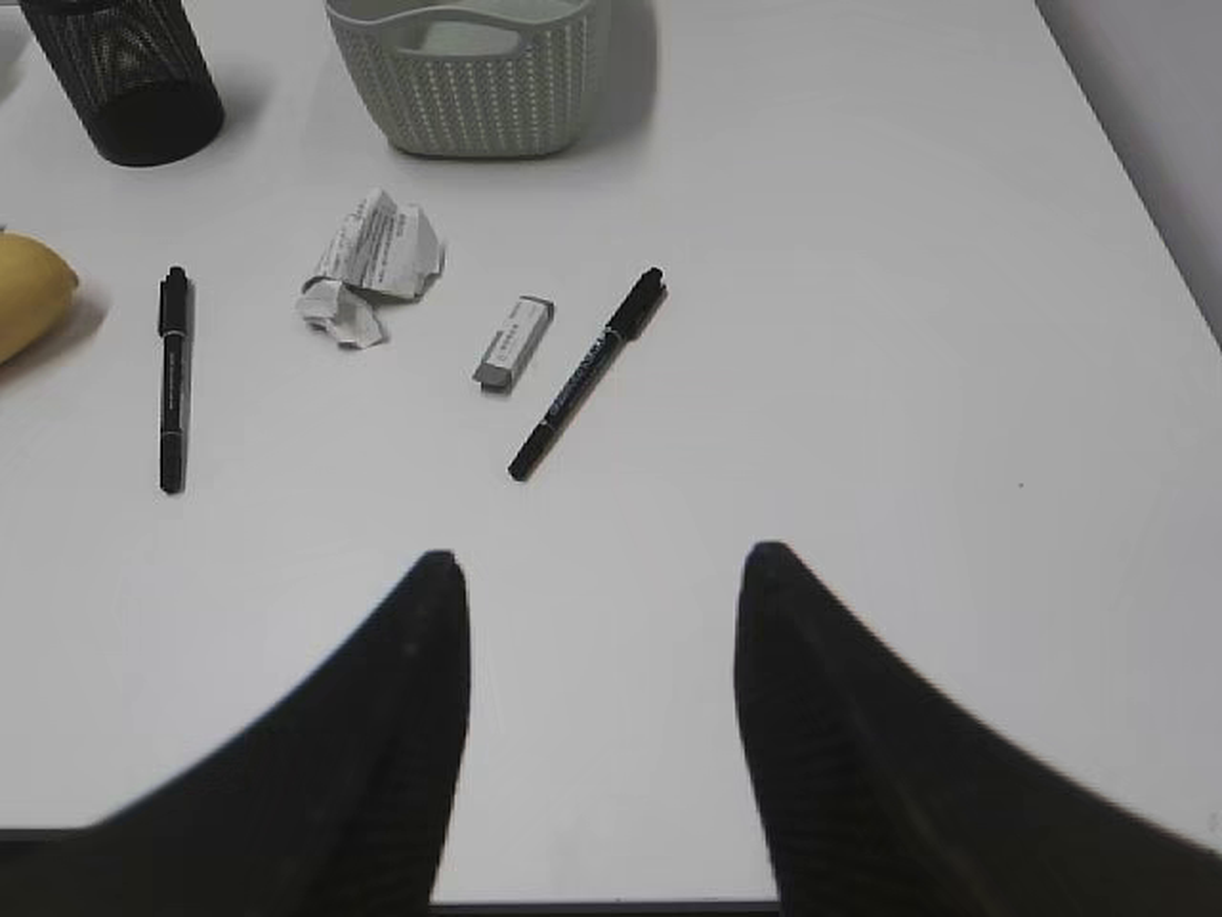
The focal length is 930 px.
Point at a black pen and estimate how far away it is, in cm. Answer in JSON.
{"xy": [625, 325], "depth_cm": 44.7}
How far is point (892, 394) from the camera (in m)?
0.43
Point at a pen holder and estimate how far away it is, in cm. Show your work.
Location: (125, 58)
Edge pixels: (68, 93), (195, 42)
Size in the image = sqrt((195 - 68)**2 + (93 - 42)**2) = 137 px
Actual size ~ 7.3 cm
Depth = focal length * actual size / size in the image = 930 * 7.3 / 137 = 49.6 cm
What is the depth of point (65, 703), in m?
0.35
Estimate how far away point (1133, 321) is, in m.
0.45
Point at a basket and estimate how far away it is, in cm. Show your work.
Location: (468, 77)
Edge pixels: (354, 79), (600, 79)
Size in the image = 600 - 354 = 246 px
Actual size ~ 13.1 cm
Depth = focal length * actual size / size in the image = 930 * 13.1 / 246 = 49.5 cm
